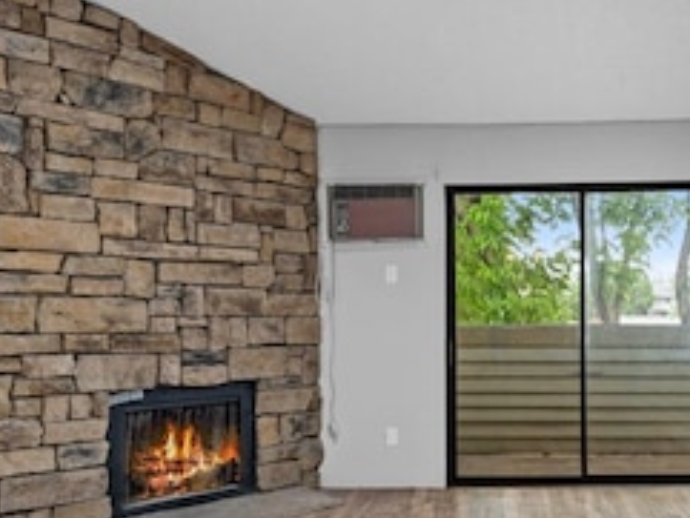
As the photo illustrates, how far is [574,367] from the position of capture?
5.96 metres

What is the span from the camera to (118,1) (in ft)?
16.2

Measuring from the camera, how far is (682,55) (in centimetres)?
504

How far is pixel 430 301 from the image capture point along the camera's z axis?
5984mm

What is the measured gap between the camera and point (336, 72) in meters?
5.44

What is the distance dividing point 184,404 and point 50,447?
800 millimetres

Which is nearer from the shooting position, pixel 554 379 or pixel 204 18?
pixel 204 18

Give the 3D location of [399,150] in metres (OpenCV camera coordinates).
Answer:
(0.37, -0.69, 6.07)

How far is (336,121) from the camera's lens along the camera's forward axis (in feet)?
19.9

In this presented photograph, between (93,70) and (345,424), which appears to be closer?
(93,70)

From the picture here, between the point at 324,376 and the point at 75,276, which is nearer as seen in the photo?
the point at 75,276

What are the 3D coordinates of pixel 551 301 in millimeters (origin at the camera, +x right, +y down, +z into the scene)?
(1342, 279, 6003)

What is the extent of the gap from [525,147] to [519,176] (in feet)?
0.61

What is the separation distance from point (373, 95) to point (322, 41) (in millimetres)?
647

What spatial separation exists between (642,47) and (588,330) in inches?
73.5

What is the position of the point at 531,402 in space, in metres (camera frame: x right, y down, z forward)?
(1.21, 0.93, 6.01)

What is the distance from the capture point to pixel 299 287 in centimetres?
593

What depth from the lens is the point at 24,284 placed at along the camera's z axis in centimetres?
469

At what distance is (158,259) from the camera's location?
5192 mm

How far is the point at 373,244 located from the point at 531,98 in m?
1.35

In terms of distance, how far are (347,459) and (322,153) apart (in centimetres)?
195
